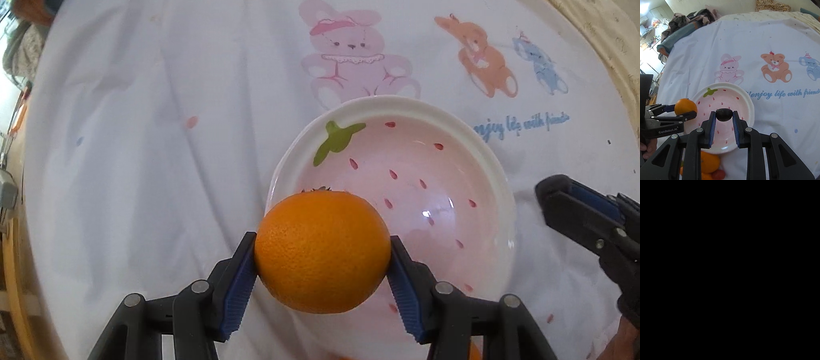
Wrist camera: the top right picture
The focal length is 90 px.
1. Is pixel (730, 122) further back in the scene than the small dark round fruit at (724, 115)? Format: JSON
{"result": true}
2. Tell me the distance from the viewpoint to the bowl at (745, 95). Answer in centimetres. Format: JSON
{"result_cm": 21.5}
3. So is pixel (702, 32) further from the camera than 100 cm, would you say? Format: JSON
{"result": false}
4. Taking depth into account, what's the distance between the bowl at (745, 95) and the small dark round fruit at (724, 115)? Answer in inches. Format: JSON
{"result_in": 4.4}
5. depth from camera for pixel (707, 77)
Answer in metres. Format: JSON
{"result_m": 0.307}
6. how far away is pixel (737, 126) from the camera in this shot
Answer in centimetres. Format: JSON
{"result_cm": 8.3}
